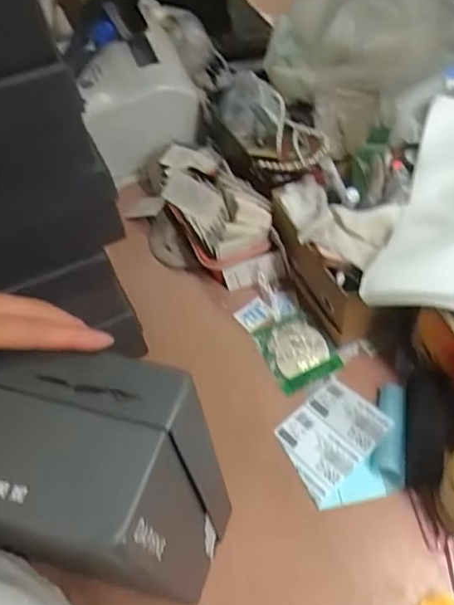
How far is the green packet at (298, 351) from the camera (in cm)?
70.3
